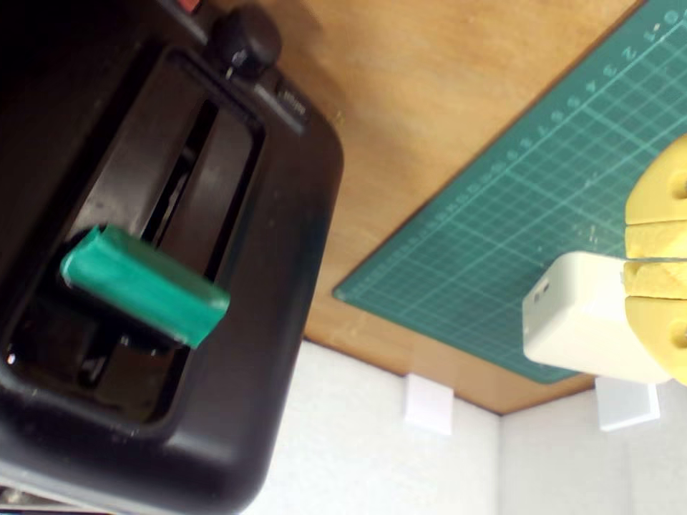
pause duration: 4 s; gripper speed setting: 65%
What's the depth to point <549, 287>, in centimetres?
48.4 centimetres
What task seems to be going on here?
Putting a green block into a toaster, or taking it out
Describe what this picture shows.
A black toaster-like appliance with a green block resting in its slot stands on a wooden surface beside a green cutting mat, with a white object and yellow gripper fingers at the right.
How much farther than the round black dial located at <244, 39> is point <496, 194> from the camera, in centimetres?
14.7 centimetres
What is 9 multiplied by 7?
9 multiplied by 7 is 63.
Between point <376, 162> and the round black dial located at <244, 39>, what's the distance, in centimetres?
16.9 centimetres
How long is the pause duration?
The pause duration is 4 seconds.
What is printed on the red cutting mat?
The cutting mat is green, not red, and it has a grid and numbers printed on it.
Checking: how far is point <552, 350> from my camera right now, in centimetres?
49.7 centimetres
